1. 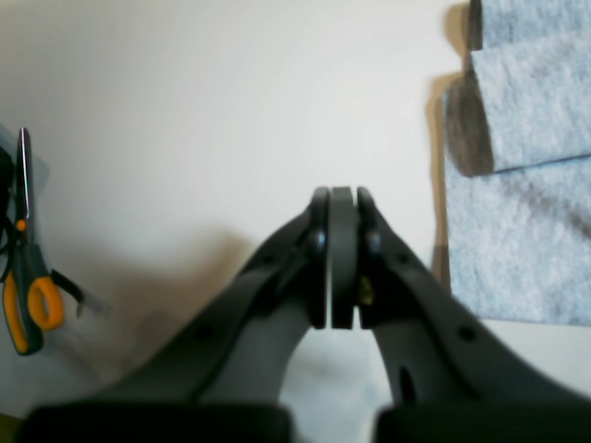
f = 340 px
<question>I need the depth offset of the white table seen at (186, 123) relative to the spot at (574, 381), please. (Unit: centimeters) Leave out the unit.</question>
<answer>11.6</answer>
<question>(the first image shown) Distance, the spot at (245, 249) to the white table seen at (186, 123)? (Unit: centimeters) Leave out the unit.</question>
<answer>11.3</answer>
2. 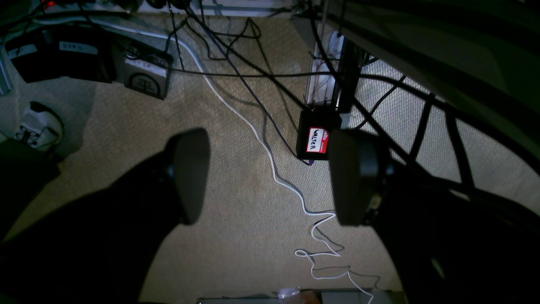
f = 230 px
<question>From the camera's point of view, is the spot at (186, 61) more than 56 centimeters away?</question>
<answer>nope</answer>
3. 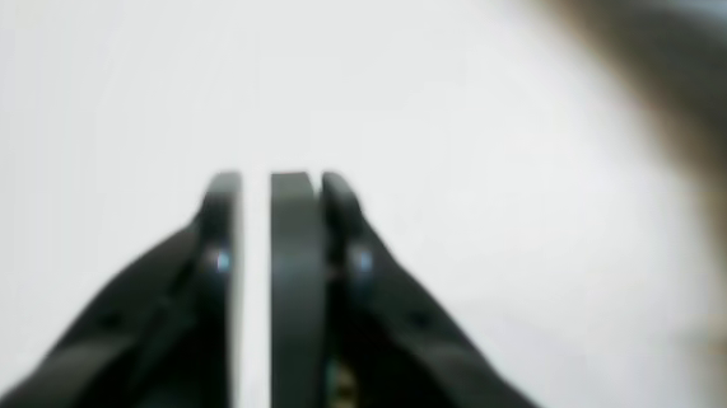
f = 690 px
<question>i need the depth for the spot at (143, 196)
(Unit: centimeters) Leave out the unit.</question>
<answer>21.0</answer>
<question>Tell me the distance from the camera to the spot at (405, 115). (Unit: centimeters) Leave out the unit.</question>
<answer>20.3</answer>
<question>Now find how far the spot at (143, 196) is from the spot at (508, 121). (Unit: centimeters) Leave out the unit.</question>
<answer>11.0</answer>
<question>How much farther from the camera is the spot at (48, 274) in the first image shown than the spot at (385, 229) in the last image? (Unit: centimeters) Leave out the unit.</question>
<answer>15.6</answer>
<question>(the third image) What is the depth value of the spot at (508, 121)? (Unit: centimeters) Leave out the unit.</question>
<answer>19.7</answer>
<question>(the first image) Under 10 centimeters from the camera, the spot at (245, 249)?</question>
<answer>nope</answer>
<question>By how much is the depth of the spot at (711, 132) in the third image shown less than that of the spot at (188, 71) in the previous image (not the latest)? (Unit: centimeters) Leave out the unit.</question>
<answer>24.3</answer>
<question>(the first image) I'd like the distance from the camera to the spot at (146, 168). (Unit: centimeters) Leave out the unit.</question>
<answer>30.2</answer>
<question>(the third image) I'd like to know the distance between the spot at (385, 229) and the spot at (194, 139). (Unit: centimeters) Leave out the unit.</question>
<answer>6.7</answer>
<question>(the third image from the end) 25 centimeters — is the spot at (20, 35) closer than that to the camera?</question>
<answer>nope</answer>
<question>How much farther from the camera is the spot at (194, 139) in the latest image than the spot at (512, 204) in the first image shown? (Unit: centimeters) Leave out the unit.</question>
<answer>3.5</answer>
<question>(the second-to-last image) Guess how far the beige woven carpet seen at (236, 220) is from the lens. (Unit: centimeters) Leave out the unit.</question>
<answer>66.5</answer>
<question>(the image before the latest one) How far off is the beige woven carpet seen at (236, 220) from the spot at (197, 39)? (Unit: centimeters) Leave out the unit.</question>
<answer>47.2</answer>
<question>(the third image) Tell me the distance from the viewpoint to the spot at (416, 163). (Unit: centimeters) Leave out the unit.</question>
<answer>19.8</answer>
